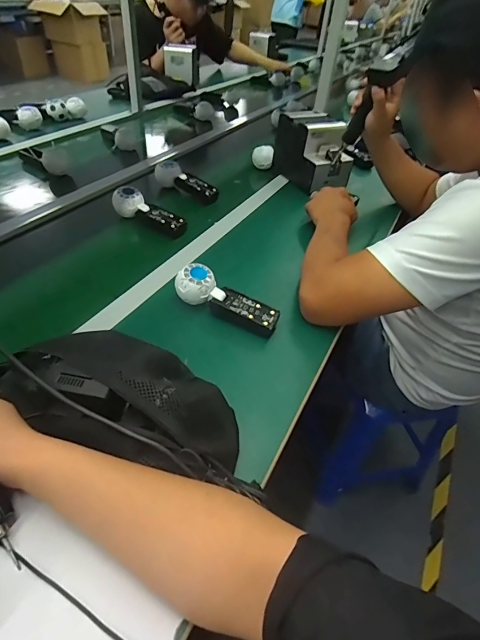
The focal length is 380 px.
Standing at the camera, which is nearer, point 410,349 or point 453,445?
point 410,349

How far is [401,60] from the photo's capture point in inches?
24.68

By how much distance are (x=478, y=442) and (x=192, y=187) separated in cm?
127.6

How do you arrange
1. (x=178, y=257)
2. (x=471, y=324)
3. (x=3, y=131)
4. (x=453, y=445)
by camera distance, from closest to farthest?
(x=471, y=324), (x=178, y=257), (x=3, y=131), (x=453, y=445)

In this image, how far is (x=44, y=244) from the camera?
3.006 ft

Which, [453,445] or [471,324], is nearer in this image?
[471,324]

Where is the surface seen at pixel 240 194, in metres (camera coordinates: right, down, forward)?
(0.003, -0.378, 1.131)

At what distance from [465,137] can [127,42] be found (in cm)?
121.9

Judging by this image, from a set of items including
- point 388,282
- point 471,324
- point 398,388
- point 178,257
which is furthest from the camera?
point 398,388

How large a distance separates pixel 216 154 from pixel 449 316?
1757 millimetres

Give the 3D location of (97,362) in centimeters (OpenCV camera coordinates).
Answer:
(-16.0, 4.8, 42.1)

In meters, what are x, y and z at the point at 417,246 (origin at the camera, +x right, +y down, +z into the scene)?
(0.239, -0.099, 0.507)

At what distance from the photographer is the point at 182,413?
0.419 meters

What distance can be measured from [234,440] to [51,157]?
2.849ft

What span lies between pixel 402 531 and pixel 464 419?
18.22 inches

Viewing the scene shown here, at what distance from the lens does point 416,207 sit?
0.916 m

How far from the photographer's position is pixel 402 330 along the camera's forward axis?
748 mm

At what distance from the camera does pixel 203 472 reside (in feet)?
1.259

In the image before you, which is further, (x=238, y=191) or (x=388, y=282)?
(x=238, y=191)

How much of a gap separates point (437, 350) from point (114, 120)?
1304mm

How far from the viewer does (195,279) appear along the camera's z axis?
57.9 cm

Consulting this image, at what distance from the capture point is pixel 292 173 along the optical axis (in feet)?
3.304

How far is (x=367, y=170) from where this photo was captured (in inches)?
43.00
